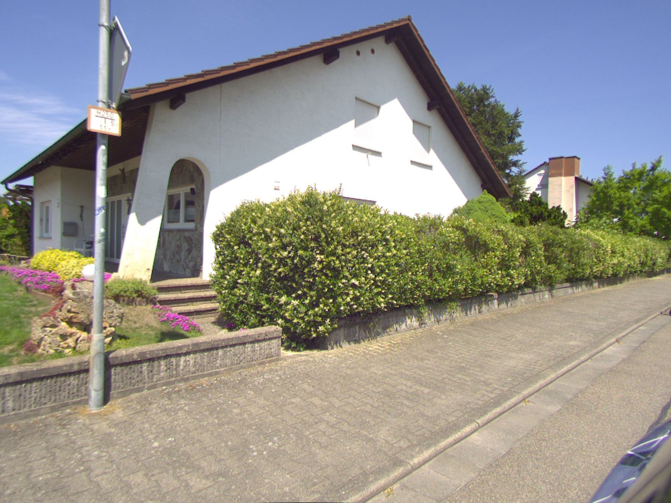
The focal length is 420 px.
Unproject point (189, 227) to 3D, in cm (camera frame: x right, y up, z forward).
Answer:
(-351, 55, 980)

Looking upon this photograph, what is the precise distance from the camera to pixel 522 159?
31697 millimetres

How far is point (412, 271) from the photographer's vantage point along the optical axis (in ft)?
21.5

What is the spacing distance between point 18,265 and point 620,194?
30.3 meters

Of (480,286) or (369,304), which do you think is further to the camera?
(480,286)

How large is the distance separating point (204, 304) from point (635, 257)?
17658 mm

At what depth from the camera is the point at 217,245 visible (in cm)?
684

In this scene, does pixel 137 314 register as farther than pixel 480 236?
No

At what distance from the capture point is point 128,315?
20.5 ft

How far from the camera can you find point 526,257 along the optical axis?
11204 mm

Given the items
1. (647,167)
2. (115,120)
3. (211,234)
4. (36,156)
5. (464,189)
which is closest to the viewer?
(115,120)

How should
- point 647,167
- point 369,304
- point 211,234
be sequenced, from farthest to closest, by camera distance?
point 647,167
point 211,234
point 369,304

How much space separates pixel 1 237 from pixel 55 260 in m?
14.1

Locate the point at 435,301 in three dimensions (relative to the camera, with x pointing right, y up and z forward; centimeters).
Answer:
(173, -84, 740)

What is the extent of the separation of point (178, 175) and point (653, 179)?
28427 mm

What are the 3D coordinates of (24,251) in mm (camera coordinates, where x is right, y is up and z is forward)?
(-15254, 11, 19359)

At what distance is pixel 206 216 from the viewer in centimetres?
862

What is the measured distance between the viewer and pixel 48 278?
7.17m

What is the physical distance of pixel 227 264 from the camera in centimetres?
660

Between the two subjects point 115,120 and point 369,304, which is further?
point 369,304

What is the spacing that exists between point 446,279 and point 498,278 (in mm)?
2015

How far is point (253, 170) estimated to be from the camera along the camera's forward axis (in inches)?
365

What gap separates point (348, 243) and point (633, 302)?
1031 cm
